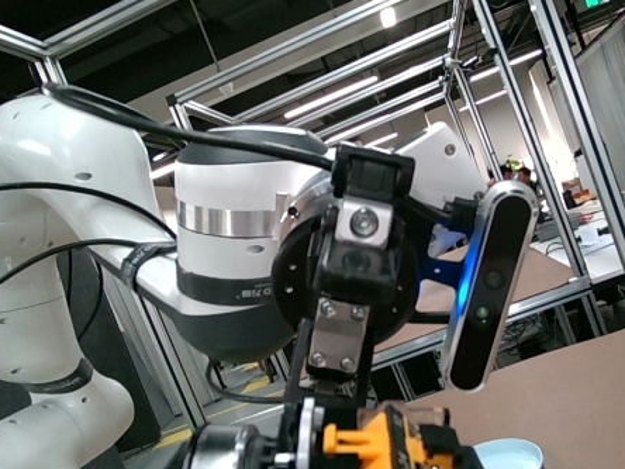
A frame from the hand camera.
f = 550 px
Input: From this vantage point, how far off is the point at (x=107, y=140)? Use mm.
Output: 484 mm
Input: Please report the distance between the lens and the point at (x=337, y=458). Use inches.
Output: 4.9 in
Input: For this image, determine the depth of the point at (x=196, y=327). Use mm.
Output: 361 mm
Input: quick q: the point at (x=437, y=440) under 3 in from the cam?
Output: No
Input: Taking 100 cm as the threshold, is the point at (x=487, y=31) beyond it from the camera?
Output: Yes
